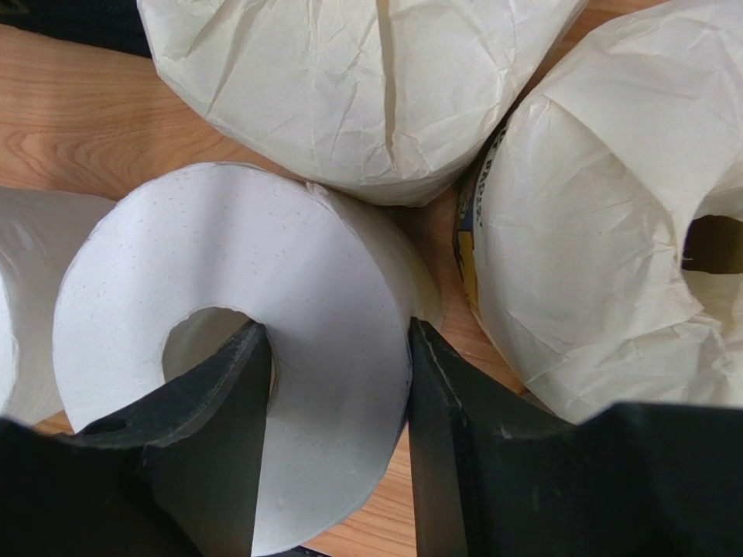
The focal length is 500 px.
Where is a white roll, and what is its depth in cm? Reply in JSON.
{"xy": [222, 240], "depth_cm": 13.0}
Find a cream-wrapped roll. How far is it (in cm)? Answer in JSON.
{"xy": [672, 130], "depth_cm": 9.1}
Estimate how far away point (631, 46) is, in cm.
9.9
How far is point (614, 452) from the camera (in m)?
0.04
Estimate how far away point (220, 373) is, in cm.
10.2
